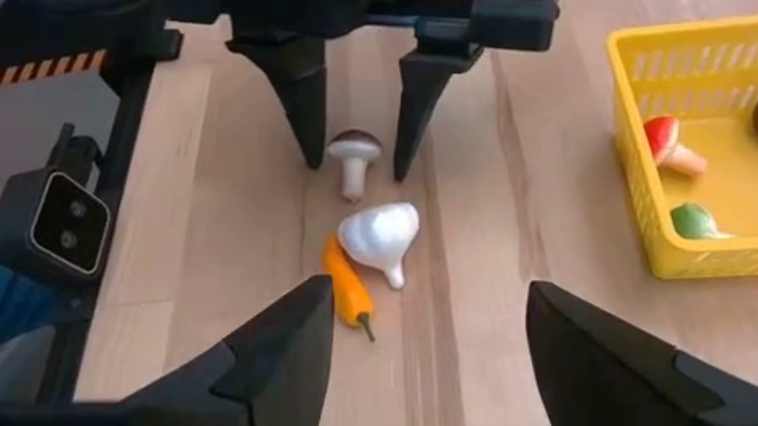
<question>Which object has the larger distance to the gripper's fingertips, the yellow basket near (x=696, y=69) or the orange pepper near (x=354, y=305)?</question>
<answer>yellow basket</answer>
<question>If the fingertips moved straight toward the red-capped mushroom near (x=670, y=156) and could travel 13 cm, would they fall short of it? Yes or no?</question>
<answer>Yes</answer>
